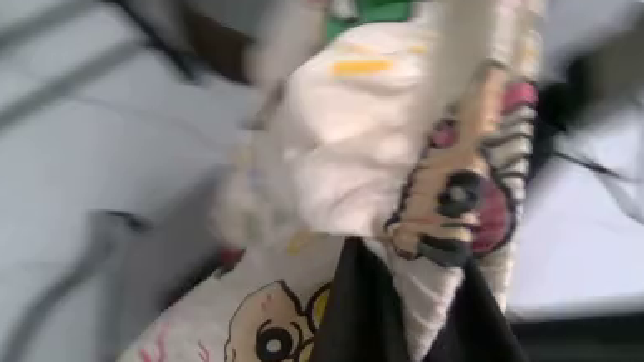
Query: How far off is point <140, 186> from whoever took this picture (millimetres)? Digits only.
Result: 1040
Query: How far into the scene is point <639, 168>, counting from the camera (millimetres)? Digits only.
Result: 1264
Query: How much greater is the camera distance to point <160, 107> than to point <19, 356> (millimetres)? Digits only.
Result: 247
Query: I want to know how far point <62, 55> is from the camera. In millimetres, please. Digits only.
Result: 1111
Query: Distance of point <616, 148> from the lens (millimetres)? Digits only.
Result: 1281
